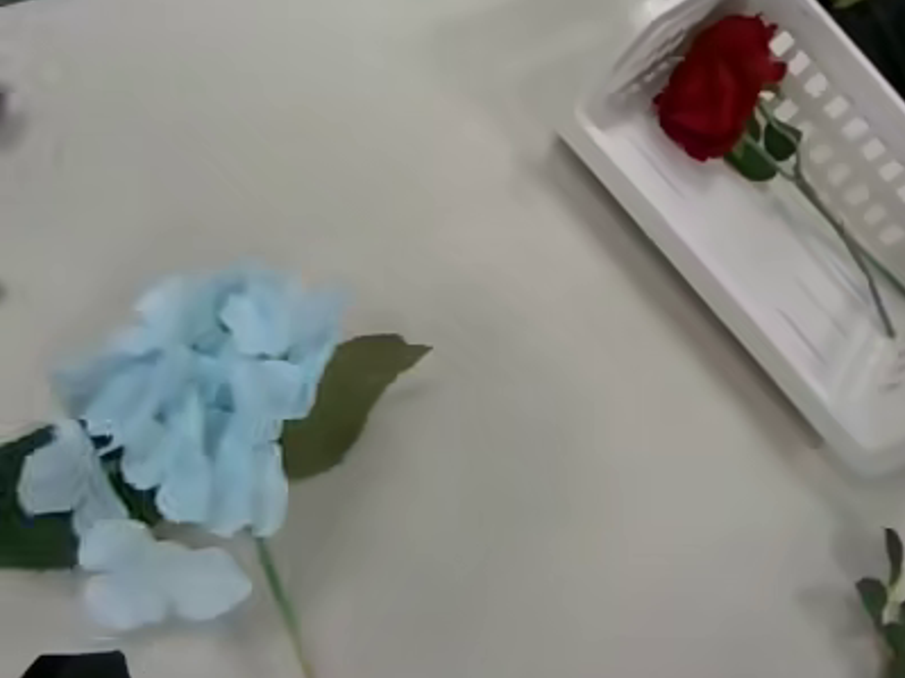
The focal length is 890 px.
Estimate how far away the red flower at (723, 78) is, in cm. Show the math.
Actual size ≈ 11.8 cm
Edges: (680, 143), (763, 21)
Size in the image = √((763 - 680)² + (143 - 21)²) = 148 px
Distance = focal length · actual size / size in the image = 890 · 11.8 / 148 = 71.0 cm
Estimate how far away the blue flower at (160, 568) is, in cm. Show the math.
Actual size ≈ 5.2 cm
Edges: (91, 577), (235, 560)
Size in the image = √((235 - 91)² + (577 - 560)²) = 145 px
Distance = focal length · actual size / size in the image = 890 · 5.2 / 145 = 31.9 cm
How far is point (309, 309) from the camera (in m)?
0.368
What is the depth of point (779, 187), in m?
0.792
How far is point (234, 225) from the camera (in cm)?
48.7
